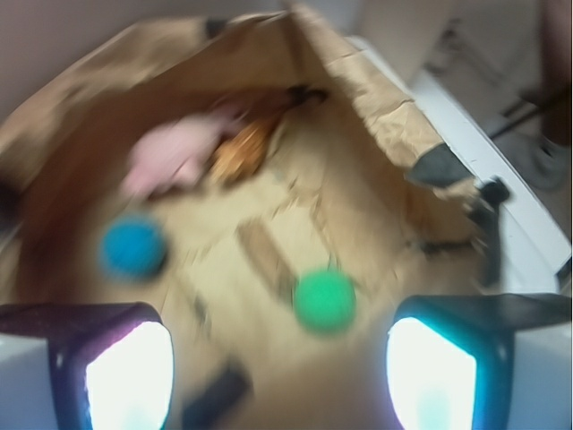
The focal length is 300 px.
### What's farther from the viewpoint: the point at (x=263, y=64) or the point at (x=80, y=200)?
The point at (x=80, y=200).

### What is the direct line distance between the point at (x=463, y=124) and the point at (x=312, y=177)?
5.9 inches.

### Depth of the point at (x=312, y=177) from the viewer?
9.3 inches.

